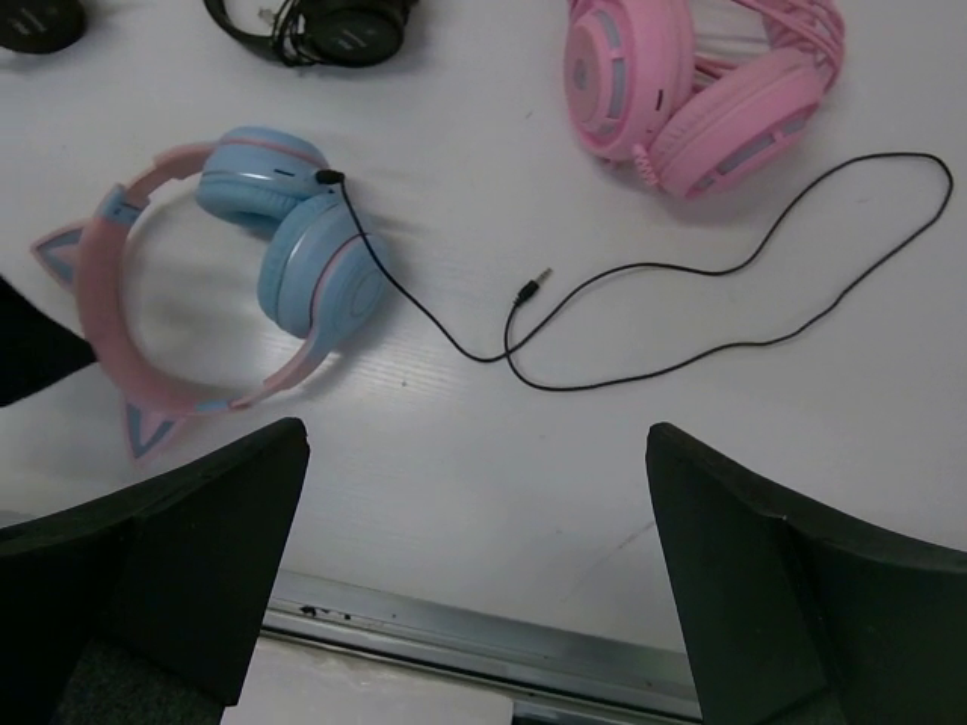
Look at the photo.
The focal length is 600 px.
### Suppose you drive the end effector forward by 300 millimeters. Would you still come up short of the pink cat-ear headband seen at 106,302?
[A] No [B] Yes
[A] No

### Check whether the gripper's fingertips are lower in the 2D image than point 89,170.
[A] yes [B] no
[A] yes

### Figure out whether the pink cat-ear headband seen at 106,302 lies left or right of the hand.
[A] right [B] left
[B] left

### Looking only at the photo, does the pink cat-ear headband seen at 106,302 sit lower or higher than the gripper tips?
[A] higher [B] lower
[A] higher

